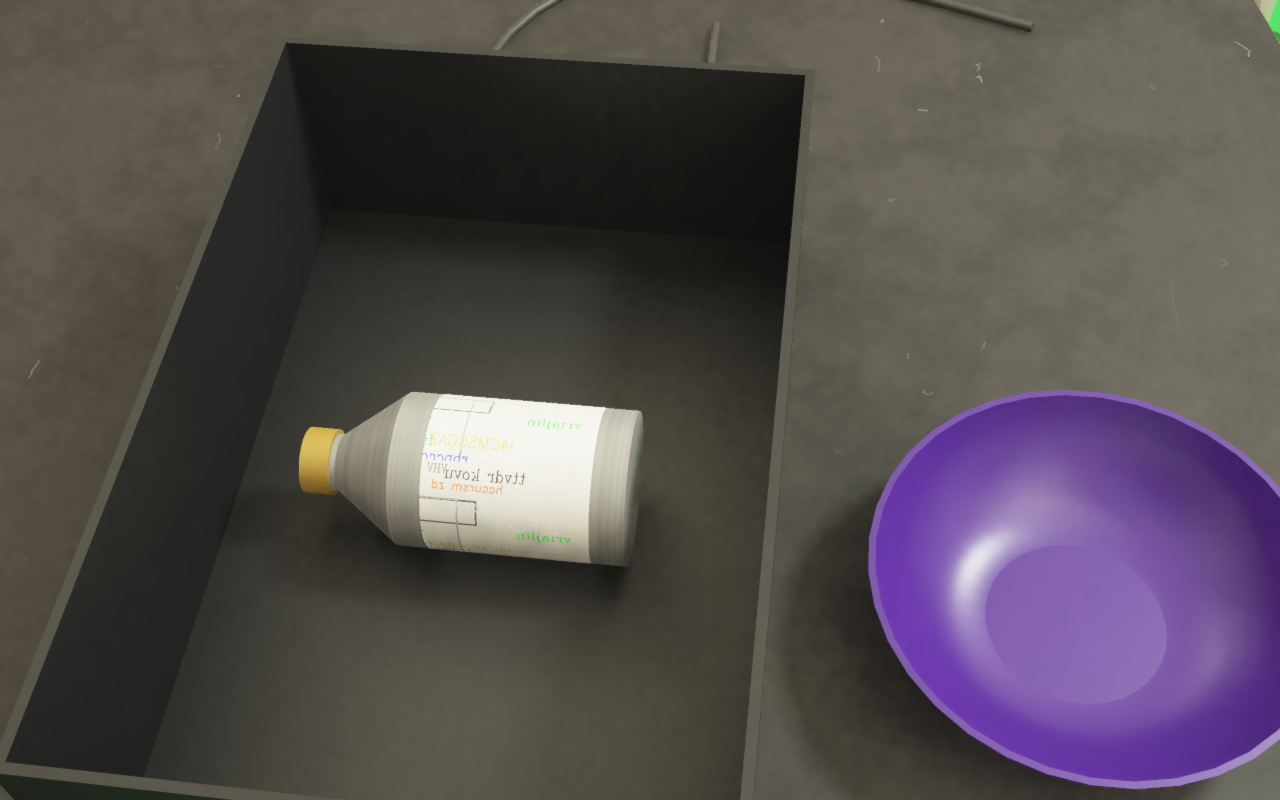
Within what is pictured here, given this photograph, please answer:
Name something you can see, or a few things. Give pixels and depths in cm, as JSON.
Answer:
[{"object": "bottle", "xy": [489, 476], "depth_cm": 65.3}]

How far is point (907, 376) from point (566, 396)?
170 millimetres

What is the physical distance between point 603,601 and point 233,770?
0.174 metres

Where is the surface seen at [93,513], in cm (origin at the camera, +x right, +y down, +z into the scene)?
(-20.9, 4.3, 58.5)

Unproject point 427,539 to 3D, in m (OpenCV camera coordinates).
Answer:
(-0.093, 0.061, 0.671)

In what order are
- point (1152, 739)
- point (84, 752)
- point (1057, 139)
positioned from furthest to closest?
point (1057, 139) → point (1152, 739) → point (84, 752)

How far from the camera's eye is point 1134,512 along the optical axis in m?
0.698

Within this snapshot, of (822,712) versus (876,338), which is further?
(876,338)

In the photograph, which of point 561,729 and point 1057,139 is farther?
point 1057,139

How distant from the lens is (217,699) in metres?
0.665

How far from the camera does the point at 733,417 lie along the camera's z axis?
74.6 centimetres

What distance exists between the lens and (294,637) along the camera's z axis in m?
0.682

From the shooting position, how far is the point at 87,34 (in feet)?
3.065

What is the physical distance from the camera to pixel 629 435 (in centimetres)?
65.7

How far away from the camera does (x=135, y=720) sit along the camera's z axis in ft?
2.073

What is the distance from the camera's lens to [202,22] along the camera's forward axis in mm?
938

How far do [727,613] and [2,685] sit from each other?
0.322 metres

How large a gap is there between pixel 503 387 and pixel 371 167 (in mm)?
145
